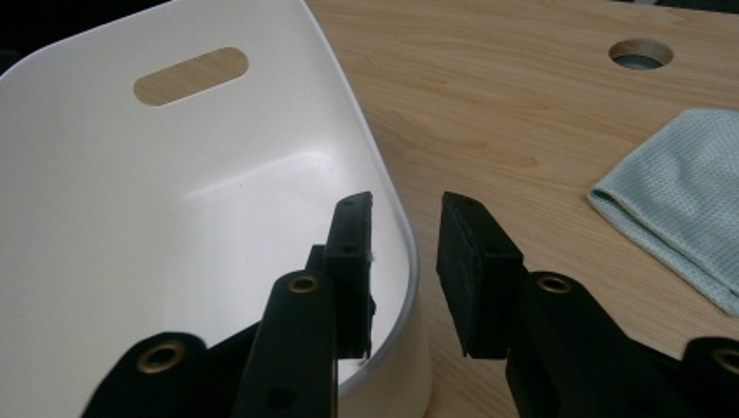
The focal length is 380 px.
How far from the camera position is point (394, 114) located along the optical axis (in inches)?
14.14

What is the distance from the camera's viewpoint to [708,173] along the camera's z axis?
0.824 feet

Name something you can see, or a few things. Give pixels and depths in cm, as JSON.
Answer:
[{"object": "folded cloth", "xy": [680, 199], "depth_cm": 24.2}]

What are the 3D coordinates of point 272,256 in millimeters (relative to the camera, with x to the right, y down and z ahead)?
(-68, 34, 267)

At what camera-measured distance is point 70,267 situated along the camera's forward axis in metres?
0.22

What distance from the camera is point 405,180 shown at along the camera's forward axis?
307mm

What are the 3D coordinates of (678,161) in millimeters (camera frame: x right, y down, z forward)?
(213, -33, 258)

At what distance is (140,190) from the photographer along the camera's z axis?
0.28m

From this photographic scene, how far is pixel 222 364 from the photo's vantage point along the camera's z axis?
0.201 feet

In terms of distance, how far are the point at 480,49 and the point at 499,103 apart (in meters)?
0.09

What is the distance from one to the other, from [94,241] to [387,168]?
0.21m

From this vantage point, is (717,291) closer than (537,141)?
Yes

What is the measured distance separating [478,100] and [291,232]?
209mm

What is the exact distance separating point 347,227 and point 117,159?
0.26 metres

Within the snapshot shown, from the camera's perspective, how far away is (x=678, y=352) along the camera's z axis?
0.20 m

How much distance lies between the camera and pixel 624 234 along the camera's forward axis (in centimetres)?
24.1

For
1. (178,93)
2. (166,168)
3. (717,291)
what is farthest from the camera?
(178,93)

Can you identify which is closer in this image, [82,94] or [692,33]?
[82,94]
